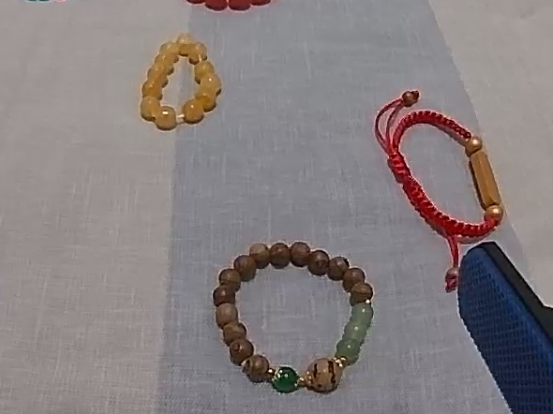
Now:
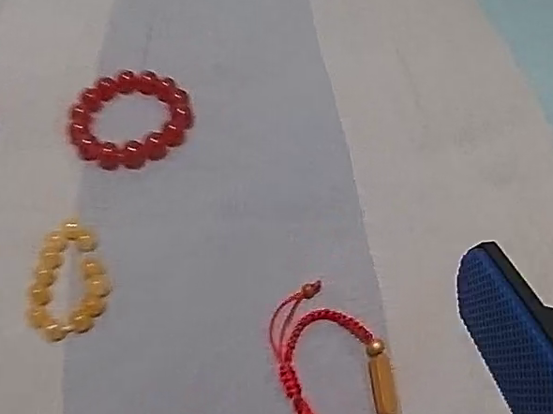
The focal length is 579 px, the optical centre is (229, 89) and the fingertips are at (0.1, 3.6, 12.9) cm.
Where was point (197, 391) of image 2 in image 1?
[309, 171]
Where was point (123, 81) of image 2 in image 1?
out of view
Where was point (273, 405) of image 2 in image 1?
[383, 186]
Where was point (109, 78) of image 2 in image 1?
out of view
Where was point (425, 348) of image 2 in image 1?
[517, 158]
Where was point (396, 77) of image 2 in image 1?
out of view
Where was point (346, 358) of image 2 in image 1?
[448, 154]
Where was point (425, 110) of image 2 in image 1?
out of view
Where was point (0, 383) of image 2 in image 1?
[109, 166]
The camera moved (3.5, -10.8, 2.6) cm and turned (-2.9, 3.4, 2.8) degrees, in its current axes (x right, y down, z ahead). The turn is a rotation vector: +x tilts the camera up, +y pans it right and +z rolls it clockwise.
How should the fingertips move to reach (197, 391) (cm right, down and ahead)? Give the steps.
Same point in image 1: (309, 171)
Lens distortion: too large to triangulate
Estimated depth ≈ 22.5 cm
Right of the camera ≈ -1.4 cm
Down from the camera ≈ 13.0 cm
From the fingertips = (right, down, depth) − fingertips = (-1.4, 13.0, 22.5) − (0.1, 3.6, 12.9) = (-1.5, 9.4, 9.6) cm
Between the fingers? no
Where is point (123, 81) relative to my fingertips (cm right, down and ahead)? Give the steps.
Same point in image 1: out of view, so can't triangulate
Estimated depth ≈ 35.3 cm
Right of the camera = (x − centre x) × depth / focal length = (123 − 229) × 35.3 / 579 = -6.5 cm
Down from the camera = (y − centre y) × depth / focal length = (81 − 89) × 35.3 / 579 = -0.5 cm
From the fingertips = (right, down, depth) − fingertips = (-6.5, -0.5, 35.3) − (0.1, 3.6, 12.9) = (-6.6, -4.1, 22.4) cm
Between the fingers? no
